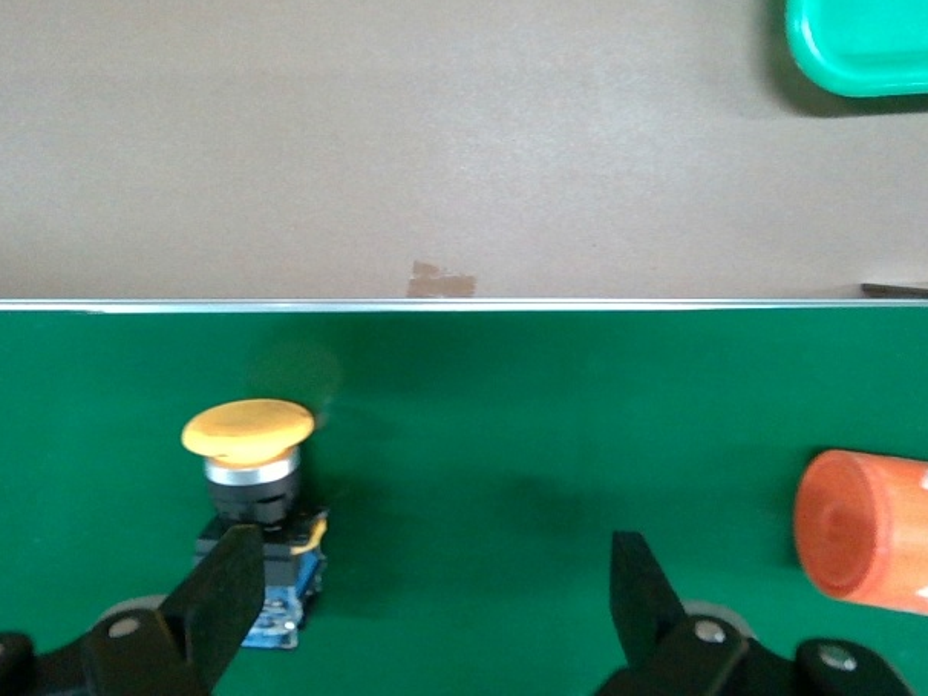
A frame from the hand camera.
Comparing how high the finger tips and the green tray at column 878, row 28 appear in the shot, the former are lower.
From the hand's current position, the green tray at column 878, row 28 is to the right.
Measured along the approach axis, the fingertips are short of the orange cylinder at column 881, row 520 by 1.2 cm.
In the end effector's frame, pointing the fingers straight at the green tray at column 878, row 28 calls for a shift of 17.6 cm to the right and 17.5 cm up.
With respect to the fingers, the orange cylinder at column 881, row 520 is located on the right.
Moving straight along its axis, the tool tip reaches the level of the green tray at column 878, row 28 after 9.9 cm.
